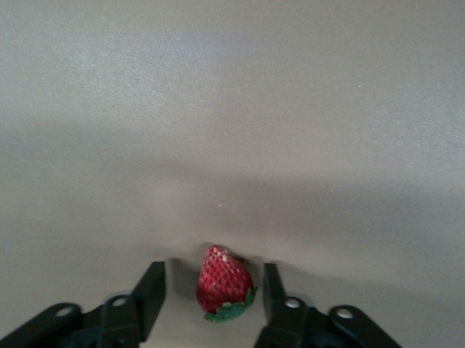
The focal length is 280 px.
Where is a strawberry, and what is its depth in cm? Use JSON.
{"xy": [227, 291], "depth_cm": 14.2}
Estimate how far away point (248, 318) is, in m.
0.166
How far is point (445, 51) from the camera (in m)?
0.140
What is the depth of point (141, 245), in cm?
16.5
